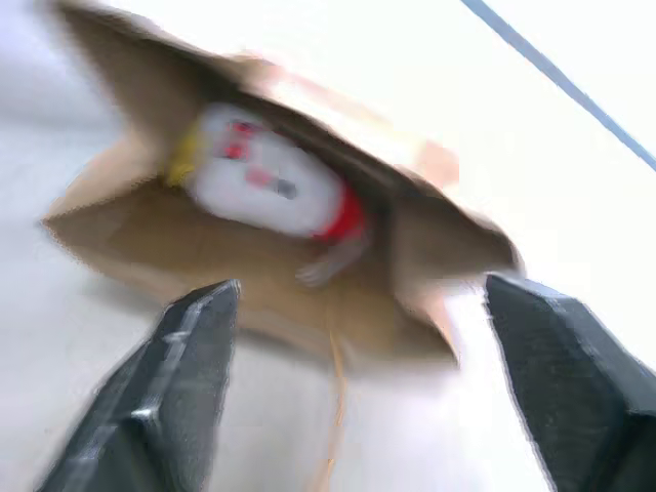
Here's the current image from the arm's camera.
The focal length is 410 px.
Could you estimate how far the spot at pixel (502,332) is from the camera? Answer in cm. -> 9.3
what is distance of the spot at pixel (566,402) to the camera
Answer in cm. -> 6.8
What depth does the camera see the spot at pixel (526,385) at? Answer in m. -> 0.081
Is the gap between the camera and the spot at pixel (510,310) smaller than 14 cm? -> Yes.
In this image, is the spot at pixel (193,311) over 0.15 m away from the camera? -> No.
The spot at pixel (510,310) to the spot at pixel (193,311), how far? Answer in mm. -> 67
